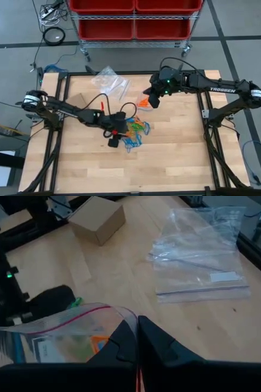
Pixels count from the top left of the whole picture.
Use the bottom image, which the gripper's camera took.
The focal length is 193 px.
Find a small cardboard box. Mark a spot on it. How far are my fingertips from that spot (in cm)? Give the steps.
Where the fingertips would meet: pixel (134, 324), depth ≈ 10.9 cm
Small cardboard box: pixel (97, 219), depth ≈ 46.7 cm
Ahead = object depth - fingertip depth = 46.7 - 10.9 = 35.8 cm
Right of the fingertips ≈ -5.6 cm
Down from the fingertips ≈ -19.2 cm
Straight-line distance = sqrt(ahead^2 + right^2 + down^2) = sqrt(35.8^2 + (-5.6)^2 + (-19.2)^2) = 41.0 cm
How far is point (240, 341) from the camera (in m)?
0.31
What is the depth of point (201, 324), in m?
0.34
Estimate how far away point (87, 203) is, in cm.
51.1
